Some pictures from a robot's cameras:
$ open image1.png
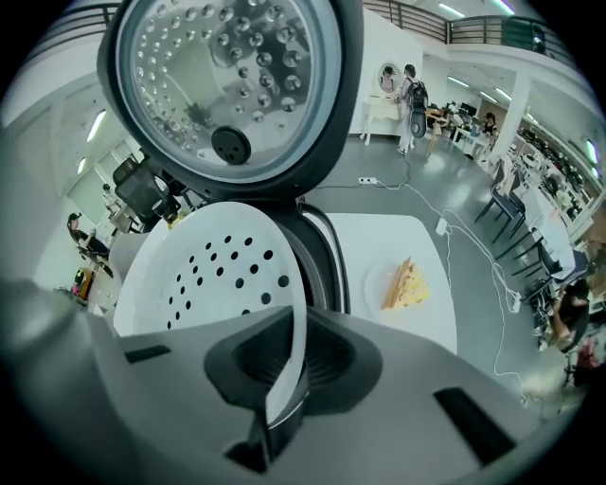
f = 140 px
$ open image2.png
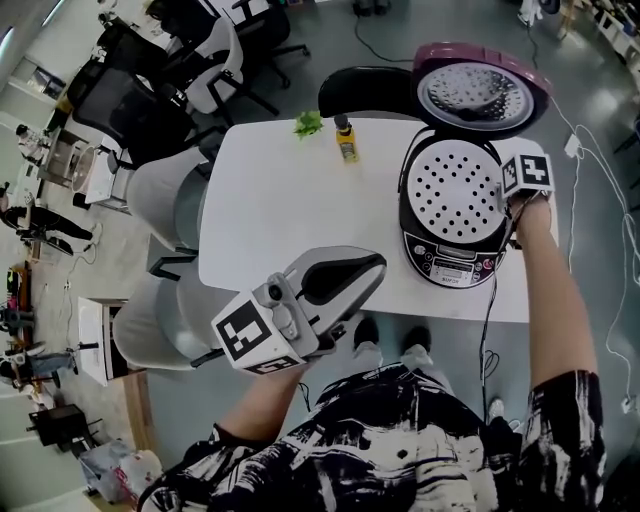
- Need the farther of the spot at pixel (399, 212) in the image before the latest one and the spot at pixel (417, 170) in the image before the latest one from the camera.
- The spot at pixel (417, 170) in the image before the latest one.
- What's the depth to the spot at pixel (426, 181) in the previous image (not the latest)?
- About 154 cm.
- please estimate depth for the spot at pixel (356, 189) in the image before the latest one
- About 156 cm.
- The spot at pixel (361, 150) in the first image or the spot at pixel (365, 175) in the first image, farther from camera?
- The spot at pixel (361, 150) in the first image.
